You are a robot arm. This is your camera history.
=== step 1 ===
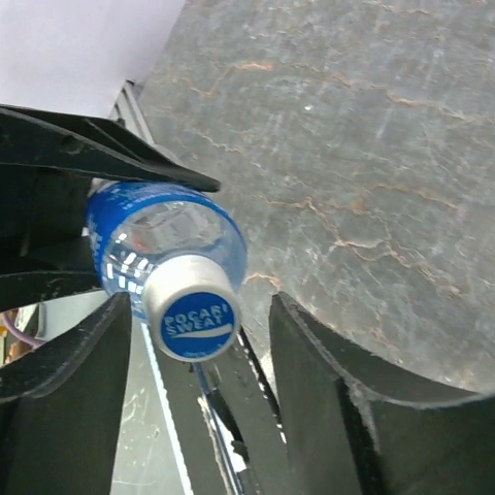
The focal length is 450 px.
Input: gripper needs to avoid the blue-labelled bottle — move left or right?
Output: Right.
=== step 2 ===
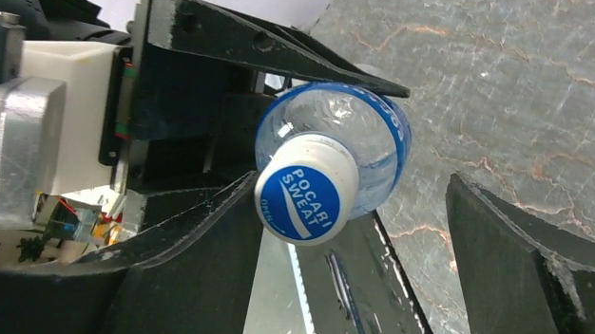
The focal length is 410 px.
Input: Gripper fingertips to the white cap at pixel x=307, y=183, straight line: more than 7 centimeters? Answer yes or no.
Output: No.
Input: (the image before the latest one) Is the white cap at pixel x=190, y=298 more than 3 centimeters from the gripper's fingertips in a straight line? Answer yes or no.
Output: No.
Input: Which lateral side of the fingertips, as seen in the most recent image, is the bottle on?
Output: Left.
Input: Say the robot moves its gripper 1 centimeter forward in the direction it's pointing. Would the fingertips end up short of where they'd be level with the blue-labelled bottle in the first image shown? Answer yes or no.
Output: Yes.
